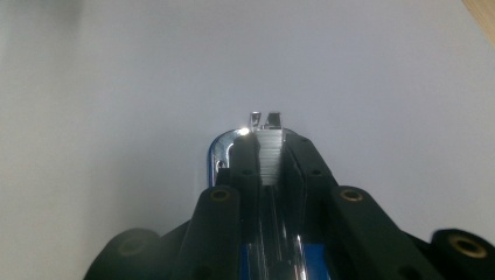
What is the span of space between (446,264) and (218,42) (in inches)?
7.17

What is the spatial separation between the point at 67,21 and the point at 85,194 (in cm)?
14.0

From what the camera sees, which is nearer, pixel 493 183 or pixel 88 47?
pixel 493 183

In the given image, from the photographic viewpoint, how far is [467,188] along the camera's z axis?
0.155 meters

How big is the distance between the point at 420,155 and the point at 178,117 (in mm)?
158

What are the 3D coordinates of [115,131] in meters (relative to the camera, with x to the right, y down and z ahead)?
(-0.080, -0.005, 0.155)

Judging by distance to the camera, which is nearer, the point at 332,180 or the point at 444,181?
the point at 332,180

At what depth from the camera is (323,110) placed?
0.565 ft

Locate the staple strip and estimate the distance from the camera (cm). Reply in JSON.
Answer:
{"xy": [269, 164], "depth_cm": 9.6}

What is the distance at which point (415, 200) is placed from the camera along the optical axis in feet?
0.489

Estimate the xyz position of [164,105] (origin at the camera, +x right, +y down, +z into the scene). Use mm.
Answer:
(-54, -22, 165)

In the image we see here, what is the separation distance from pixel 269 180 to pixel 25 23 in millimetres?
220

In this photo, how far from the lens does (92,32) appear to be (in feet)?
0.618

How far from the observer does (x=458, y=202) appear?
0.150 meters

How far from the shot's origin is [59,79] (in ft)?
0.554

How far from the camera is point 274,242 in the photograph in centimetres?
8.7

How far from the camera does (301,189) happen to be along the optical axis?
75 mm

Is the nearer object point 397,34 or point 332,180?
point 332,180
